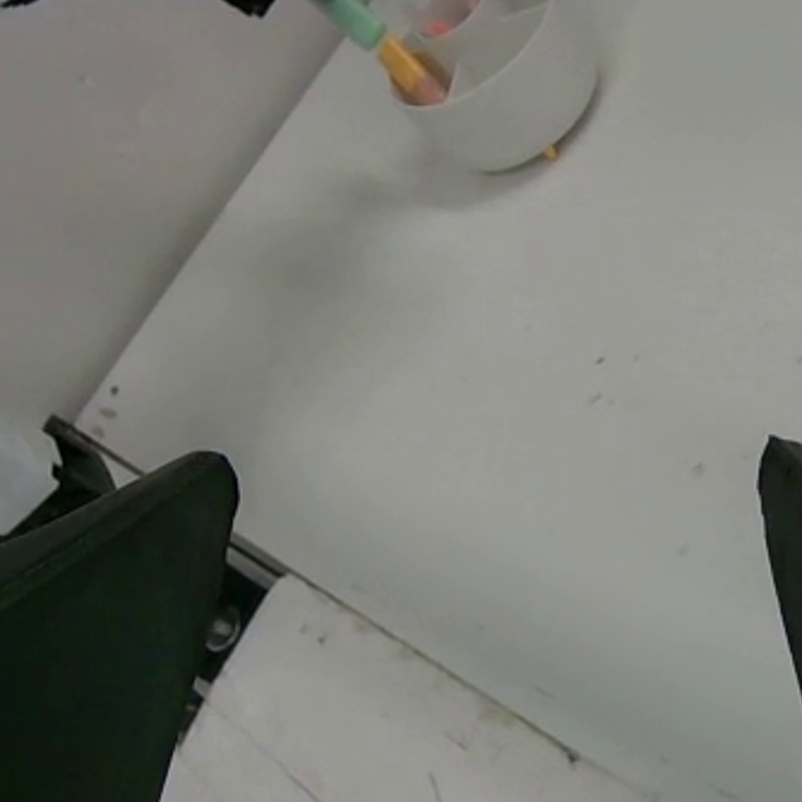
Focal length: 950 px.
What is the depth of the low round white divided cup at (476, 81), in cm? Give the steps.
True size ~ 13.9 cm
Opposite edges: (414, 123), (574, 17)
Apparent size = sqrt((574 - 414)**2 + (123 - 17)**2) = 192 px
Depth = focal length * true size / apparent size = 950 * 13.9 / 192 = 68.8 cm
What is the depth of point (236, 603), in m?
0.650
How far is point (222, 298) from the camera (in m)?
0.872
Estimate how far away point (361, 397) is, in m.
0.697
